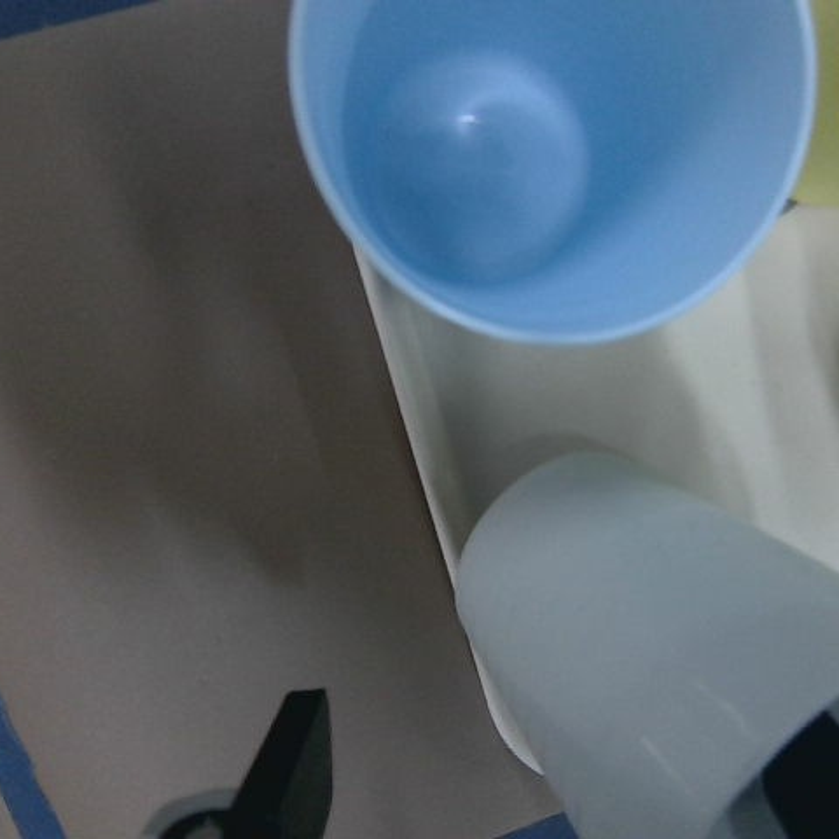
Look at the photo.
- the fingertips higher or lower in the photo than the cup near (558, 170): lower
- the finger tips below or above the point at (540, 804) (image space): above
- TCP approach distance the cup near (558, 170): 0.045 metres
